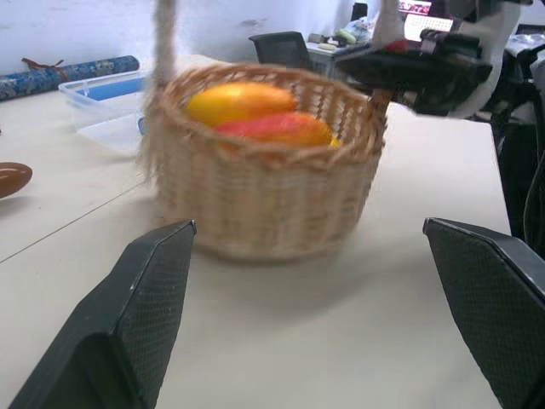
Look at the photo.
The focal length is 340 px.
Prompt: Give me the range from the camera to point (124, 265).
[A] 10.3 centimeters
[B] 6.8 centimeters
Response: [B] 6.8 centimeters

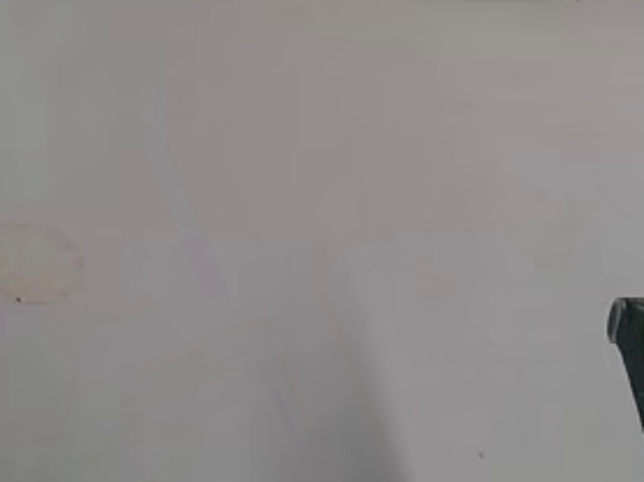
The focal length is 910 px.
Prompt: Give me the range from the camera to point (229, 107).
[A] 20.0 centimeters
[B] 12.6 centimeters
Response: [A] 20.0 centimeters

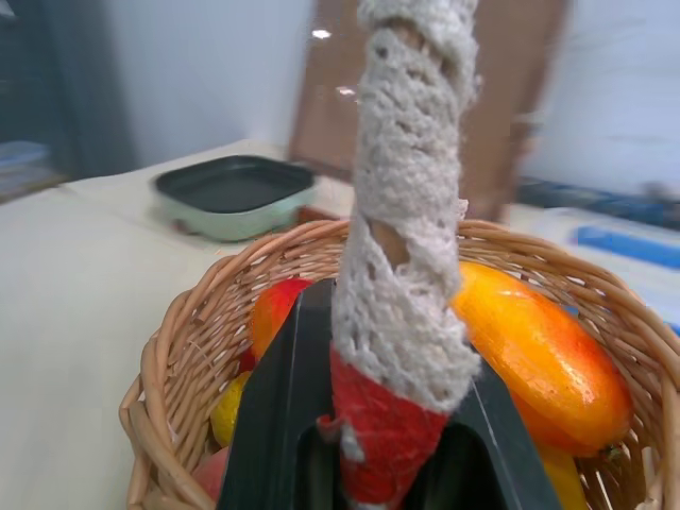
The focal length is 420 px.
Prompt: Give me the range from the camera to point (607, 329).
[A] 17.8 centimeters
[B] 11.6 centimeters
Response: [A] 17.8 centimeters

